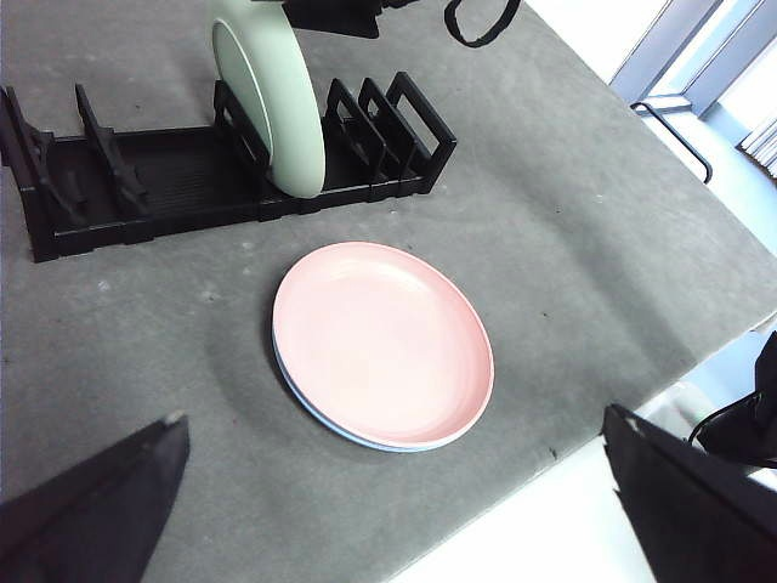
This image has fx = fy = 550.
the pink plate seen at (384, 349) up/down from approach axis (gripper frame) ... Down 15.0 centimeters
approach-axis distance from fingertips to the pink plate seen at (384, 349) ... 33.9 centimeters
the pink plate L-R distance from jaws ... Left 1.3 centimeters
